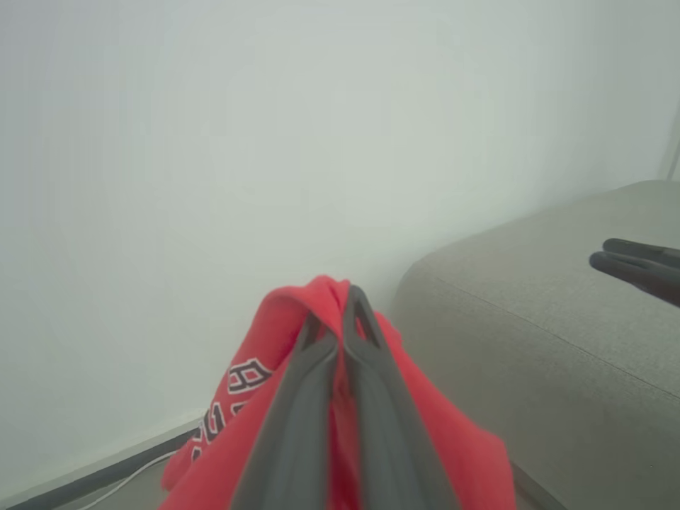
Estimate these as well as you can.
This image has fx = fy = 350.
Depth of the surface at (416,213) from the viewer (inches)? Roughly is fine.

32

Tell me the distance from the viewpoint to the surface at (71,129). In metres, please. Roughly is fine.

0.44

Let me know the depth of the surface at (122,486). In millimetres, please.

598

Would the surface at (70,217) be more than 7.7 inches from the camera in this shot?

Yes.

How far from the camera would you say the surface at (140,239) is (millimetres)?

531

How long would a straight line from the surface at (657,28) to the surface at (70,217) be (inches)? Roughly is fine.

63

